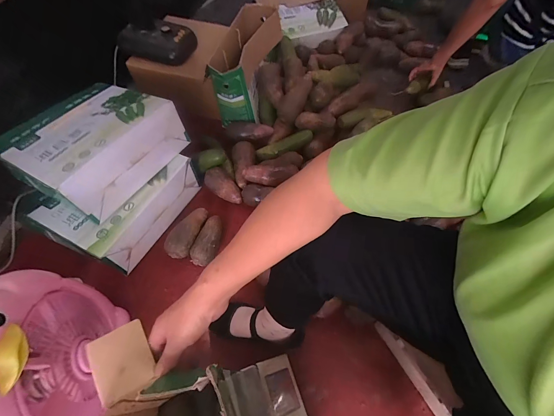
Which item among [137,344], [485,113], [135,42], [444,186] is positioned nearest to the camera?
[485,113]

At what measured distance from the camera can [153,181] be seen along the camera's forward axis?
30.45 inches

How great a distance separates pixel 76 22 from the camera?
87.8cm

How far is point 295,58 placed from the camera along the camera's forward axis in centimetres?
98.7

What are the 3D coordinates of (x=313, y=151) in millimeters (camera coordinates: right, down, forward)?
(119, -189, 906)

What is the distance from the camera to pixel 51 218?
71.3 centimetres

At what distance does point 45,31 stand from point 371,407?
1366 mm

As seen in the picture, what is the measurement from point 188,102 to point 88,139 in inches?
19.25

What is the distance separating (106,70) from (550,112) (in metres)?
1.24

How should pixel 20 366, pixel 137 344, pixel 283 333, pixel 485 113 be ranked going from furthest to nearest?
pixel 283 333 > pixel 20 366 > pixel 137 344 > pixel 485 113

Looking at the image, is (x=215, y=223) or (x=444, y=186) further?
(x=215, y=223)

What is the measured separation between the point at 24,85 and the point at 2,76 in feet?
0.17

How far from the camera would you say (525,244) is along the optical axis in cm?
19.0

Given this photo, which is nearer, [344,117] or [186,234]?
[186,234]

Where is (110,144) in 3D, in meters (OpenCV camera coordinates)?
(-0.400, -0.152, 0.656)

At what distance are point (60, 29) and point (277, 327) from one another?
110.1cm

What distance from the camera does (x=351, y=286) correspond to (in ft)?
1.22

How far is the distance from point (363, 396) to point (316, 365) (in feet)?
0.39

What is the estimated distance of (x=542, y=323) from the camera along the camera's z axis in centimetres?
20.0

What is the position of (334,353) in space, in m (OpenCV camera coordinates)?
(0.138, 0.350, 0.656)

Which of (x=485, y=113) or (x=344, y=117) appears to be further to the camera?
(x=344, y=117)

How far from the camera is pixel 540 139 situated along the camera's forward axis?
15.8 centimetres

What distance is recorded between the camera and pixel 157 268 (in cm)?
76.9
